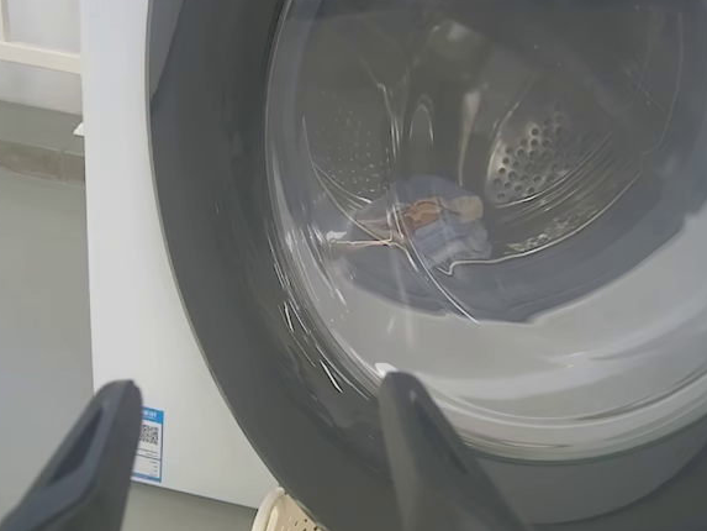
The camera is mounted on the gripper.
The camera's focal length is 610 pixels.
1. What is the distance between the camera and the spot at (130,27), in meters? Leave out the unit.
0.400
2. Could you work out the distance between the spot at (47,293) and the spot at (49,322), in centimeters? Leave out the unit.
8.2
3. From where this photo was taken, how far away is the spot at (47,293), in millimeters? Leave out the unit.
882
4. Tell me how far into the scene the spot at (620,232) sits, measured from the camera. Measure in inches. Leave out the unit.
19.0
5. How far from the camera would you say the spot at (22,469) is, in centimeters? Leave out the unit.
61.0
